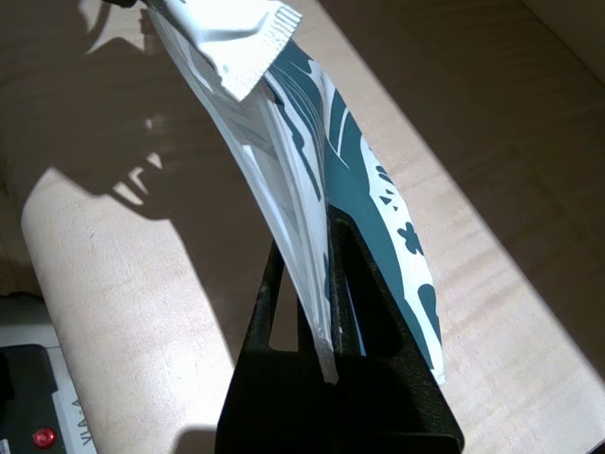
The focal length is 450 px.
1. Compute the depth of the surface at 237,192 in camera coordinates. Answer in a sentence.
The distance between the lens and the surface at 237,192 is 22.0 centimetres.
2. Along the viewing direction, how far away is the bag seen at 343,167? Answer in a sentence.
The bag seen at 343,167 lies at roughly 14.7 centimetres from the camera.
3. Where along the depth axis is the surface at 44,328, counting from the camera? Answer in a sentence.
The surface at 44,328 lies at roughly 64.4 centimetres from the camera.
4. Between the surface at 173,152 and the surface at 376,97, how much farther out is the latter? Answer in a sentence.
With the surface at 173,152 set to zero depth, the surface at 376,97 sits at 4.2 centimetres.
